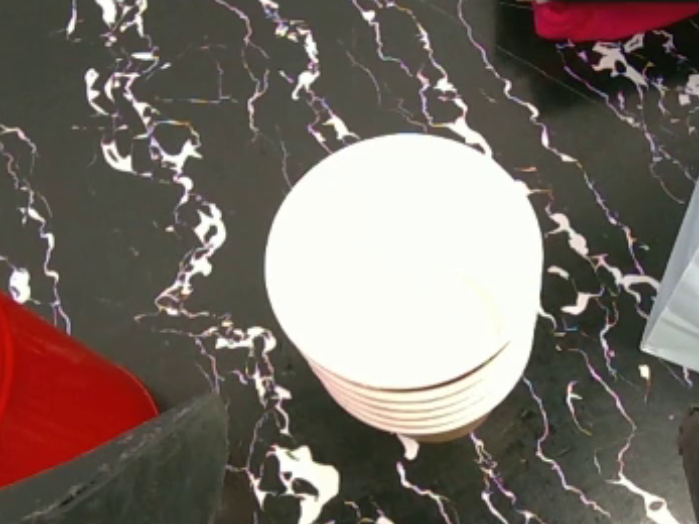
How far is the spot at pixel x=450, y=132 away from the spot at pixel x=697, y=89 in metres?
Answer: Roughly 0.144 metres.
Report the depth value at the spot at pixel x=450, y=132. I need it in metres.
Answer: Roughly 0.448 metres.
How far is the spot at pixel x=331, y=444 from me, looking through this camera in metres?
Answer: Roughly 0.386 metres.
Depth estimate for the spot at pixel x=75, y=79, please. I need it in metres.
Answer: Roughly 0.505 metres.
